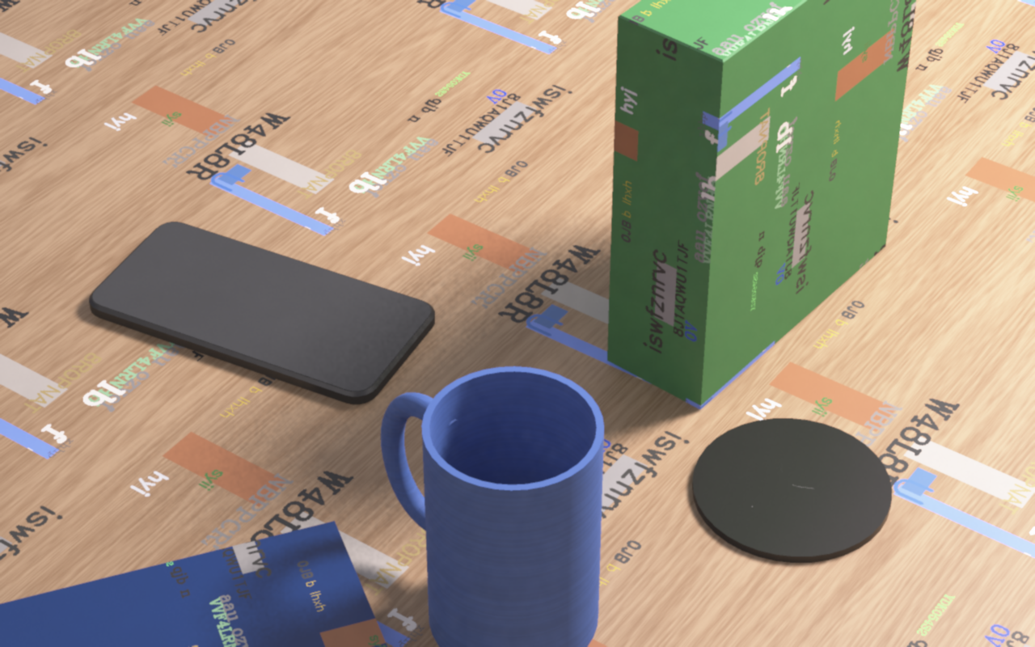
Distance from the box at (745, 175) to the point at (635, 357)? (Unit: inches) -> The distance is about 4.7 inches.
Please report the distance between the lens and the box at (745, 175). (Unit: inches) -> Depth: 41.2 inches.
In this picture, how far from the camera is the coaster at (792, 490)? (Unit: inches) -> I'd say 42.0 inches.
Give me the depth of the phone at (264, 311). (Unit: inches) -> Close to 45.5 inches.
